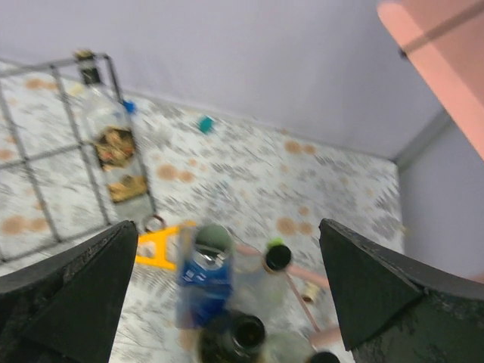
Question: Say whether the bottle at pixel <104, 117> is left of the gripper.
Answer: Yes.

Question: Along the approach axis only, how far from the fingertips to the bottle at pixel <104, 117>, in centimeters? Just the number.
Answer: 31.9

